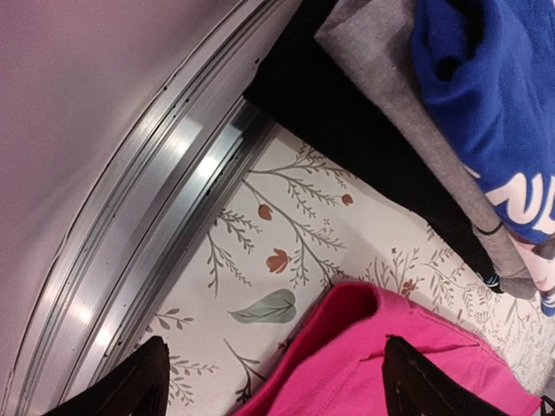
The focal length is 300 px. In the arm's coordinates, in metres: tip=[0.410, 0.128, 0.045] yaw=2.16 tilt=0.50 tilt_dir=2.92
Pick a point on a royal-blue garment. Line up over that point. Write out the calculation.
Royal-blue garment: at (484, 52)
Going straight down, the gripper lands at: (242, 304)
Error right in the image ≈ 0.043 m
Error up in the image ≈ 0.095 m
Image right, in the arm's axes = (cos(yaw), sin(yaw)) = (cos(2.16), sin(2.16)) = (-0.556, 0.831)
Image up, in the arm's axes = (-sin(yaw), cos(yaw)) = (-0.831, -0.556)
Move = error right * image right + error up * image up = 0.043 * (-0.556, 0.831) + 0.095 * (-0.831, -0.556) = (-0.103, -0.017) m
New position = tip + move = (0.410, 0.128) + (-0.103, -0.017) = (0.307, 0.111) m
Distance to move = sqrt((-0.103)^2 + (-0.017)^2) = 0.104 m
Lined up to begin with (within 0.02 m)? 0.104 >= 0.02, so no
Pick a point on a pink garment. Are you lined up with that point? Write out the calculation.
Pink garment: at (328, 374)
Going straight down, the gripper lands at: (242, 304)
Error right in the image ≈ 0.043 m
Error up in the image ≈ -0.048 m
Image right, in the arm's axes = (cos(yaw), sin(yaw)) = (cos(2.16), sin(2.16)) = (-0.556, 0.831)
Image up, in the arm's axes = (-sin(yaw), cos(yaw)) = (-0.831, -0.556)
Move = error right * image right + error up * image up = 0.043 * (-0.556, 0.831) + (-0.048) * (-0.831, -0.556) = (0.016, 0.062) m
New position = tip + move = (0.410, 0.128) + (0.016, 0.062) = (0.426, 0.190) m
Distance to move = sqrt(0.016^2 + 0.062^2) = 0.064 m
Lined up (within 0.02 m)? 0.064 >= 0.02, so no
